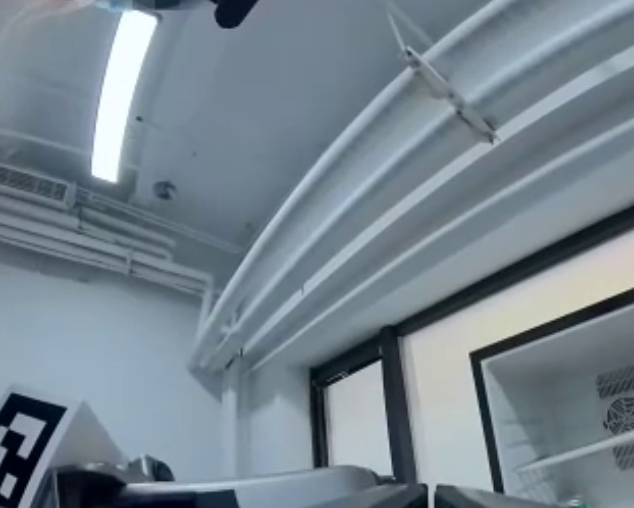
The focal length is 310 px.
What's the depth of the spot at <196, 360> in this frame, in m?

2.72 metres

I want to know how far the spot at <296, 347> is from the camera. In m, please.

2.13 metres

Estimate the camera's range to the spot at <441, 149>. In m, please.

1.01 metres

Tell me if the spot at <210, 376> is beyond 1.9 metres from the camera. True or false?

true

Give the depth of the spot at <549, 494> relative to the camera. In m, please.

0.33 metres

